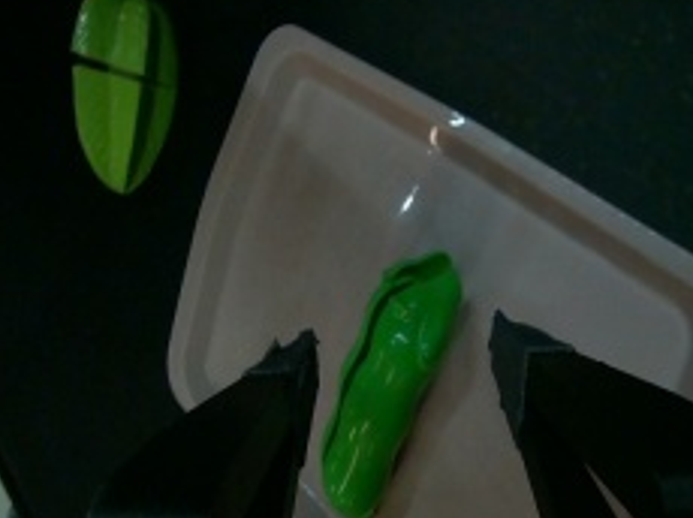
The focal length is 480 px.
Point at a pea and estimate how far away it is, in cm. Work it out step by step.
Position in the image: (396, 390)
Opposite edges: (345, 365), (423, 399)
Size in the image = √((423 - 345)² + (399 - 365)²) = 85 px
Physical size ≈ 3.2 cm
Depth = focal length · physical size / size in the image = 480 · 3.2 / 85 = 18.1 cm
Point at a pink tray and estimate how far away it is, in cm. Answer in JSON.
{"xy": [281, 149], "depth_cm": 23.4}
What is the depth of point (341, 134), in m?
0.22
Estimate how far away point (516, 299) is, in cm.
18.0
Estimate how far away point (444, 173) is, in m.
0.20
